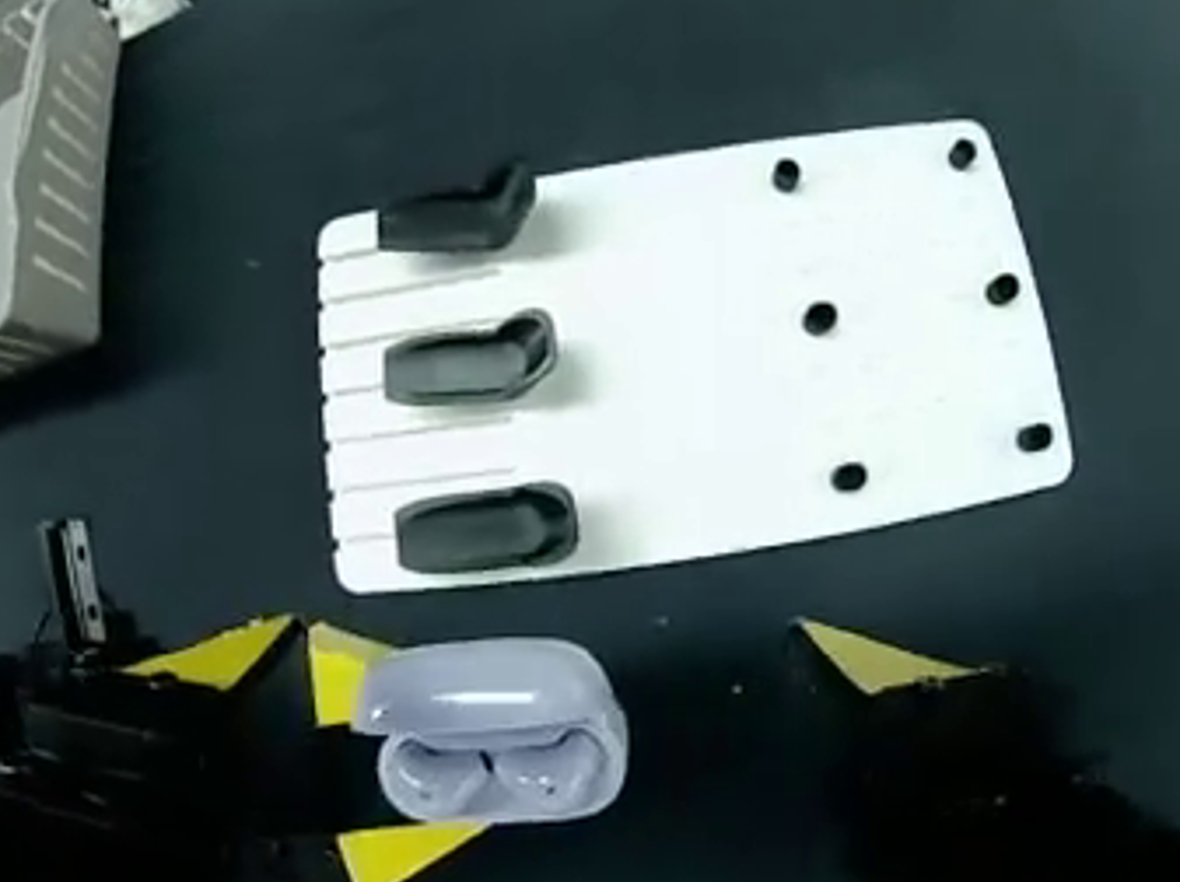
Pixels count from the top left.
Before I do anything, I need to know how wide the white board is.
Best guess: 15.8 cm.
